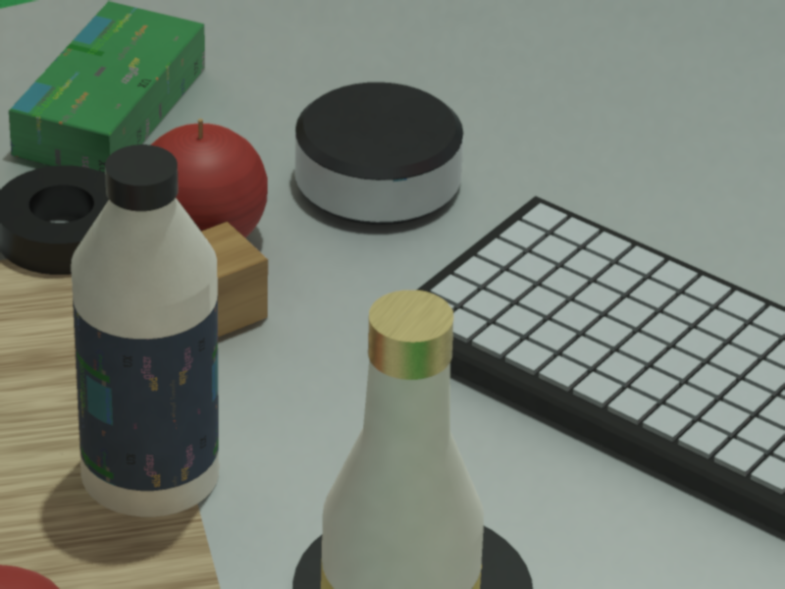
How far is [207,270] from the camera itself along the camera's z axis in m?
1.239

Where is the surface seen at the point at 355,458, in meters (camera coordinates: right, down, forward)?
(-0.013, 0.060, 1.071)

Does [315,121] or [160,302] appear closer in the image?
[160,302]

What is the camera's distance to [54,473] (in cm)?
131.5

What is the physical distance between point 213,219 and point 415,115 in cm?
13.5

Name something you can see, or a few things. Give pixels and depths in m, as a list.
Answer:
- bottle (146,344): 1.235 m
- box (107,87): 1.513 m

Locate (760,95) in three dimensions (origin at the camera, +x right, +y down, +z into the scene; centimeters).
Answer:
(19.7, -10.6, 157.7)

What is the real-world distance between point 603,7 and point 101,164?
1.050 ft

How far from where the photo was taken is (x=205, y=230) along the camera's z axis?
1405mm

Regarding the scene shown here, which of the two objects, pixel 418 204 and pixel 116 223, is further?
pixel 418 204

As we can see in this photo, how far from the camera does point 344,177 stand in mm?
1455

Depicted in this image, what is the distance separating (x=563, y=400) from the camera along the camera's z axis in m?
1.345

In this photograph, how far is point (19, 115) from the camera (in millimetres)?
1494

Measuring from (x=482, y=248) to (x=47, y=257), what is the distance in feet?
0.692

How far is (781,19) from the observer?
1.639m

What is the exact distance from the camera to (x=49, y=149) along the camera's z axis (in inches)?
59.04

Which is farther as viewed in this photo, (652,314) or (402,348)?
(652,314)

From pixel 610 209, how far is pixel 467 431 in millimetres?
193
